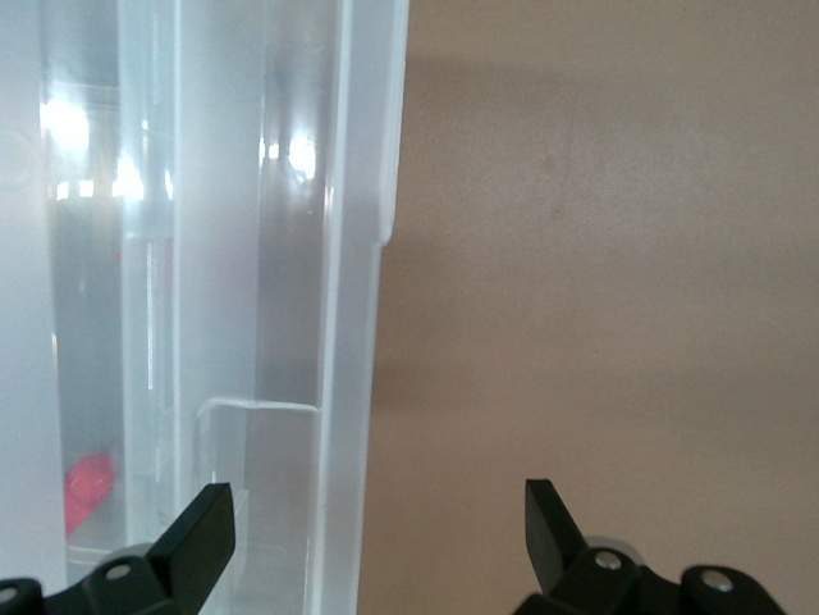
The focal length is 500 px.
the move, not forward, that aims the claw at the box at <364, 256>? No need to be exact.
Answer: Left: 5 mm / up: 77 mm.
Along the approach axis, how far is the box at <364, 256> ahead of the jaws? No need to be exact.
Answer: Approx. 8 mm.
